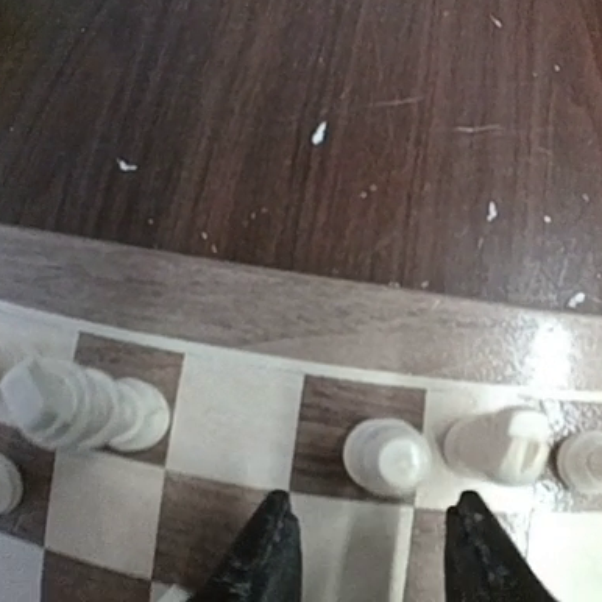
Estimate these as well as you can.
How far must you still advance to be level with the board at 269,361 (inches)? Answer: about 1.6 inches
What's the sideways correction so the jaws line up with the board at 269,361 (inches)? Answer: 1.0 inches left
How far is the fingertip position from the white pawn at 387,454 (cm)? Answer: about 2.2 centimetres
